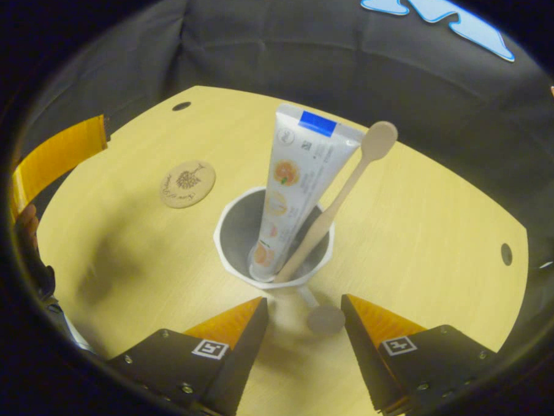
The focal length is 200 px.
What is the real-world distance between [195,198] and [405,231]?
29.4 centimetres

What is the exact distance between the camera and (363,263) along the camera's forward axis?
0.203 m

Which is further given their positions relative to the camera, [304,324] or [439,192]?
[439,192]

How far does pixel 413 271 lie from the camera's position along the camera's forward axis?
7.39 inches

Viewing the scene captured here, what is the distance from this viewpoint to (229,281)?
201mm

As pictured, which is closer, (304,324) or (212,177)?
(304,324)

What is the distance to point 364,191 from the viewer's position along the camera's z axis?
26.0 cm

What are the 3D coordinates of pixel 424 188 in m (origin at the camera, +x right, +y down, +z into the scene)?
(0.243, -0.037, 0.257)

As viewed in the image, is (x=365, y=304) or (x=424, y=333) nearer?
(x=424, y=333)

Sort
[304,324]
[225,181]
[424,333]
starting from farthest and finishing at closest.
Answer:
[225,181]
[304,324]
[424,333]

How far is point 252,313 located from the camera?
4.53 inches

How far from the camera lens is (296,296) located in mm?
188

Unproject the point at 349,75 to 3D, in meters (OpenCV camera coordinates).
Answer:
(0.164, -0.377, 0.361)

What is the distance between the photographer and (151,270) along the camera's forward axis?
20.5cm

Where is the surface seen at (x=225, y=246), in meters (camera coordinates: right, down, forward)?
(-0.038, 0.031, 0.136)

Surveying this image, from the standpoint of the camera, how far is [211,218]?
0.812ft

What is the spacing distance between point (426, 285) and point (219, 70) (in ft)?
3.040

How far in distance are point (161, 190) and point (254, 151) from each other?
0.553ft

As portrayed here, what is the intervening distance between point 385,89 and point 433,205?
0.330 m

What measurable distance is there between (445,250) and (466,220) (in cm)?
9.6

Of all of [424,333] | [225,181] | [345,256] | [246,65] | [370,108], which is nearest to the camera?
[424,333]

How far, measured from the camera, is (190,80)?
69.1 centimetres

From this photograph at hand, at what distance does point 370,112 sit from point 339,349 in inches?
21.35
